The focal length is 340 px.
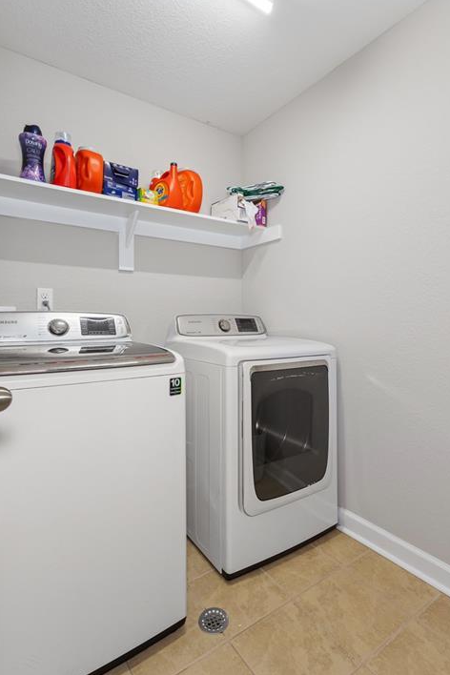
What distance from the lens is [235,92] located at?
6.57ft

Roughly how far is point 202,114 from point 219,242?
0.83 metres

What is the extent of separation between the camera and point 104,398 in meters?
1.03

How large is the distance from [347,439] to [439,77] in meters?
1.70

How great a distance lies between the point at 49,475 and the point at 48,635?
17.9 inches

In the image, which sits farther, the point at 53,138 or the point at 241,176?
the point at 241,176

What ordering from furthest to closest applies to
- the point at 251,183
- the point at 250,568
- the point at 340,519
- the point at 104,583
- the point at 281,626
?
the point at 251,183 → the point at 340,519 → the point at 250,568 → the point at 281,626 → the point at 104,583

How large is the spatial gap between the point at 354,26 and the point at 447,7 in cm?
38

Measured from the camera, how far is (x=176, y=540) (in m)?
1.20

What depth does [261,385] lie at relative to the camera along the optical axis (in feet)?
4.94

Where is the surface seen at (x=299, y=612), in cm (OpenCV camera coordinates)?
(29, 105, 134)

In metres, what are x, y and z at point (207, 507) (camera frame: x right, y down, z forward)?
(-0.08, 0.78, 1.59)

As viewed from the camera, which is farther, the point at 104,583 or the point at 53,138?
the point at 53,138

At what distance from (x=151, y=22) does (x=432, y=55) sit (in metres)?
1.24

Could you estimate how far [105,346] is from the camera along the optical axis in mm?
1305

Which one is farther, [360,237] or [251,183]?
[251,183]

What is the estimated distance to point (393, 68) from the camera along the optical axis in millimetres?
1535

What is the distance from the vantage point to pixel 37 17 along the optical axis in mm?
1482

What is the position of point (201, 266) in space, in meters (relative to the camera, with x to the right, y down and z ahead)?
(-0.16, -0.49, 2.34)

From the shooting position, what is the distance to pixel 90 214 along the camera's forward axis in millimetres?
1871

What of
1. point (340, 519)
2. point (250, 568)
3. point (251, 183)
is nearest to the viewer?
point (250, 568)

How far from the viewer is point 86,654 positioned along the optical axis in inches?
41.4

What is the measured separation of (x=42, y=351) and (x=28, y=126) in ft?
3.72
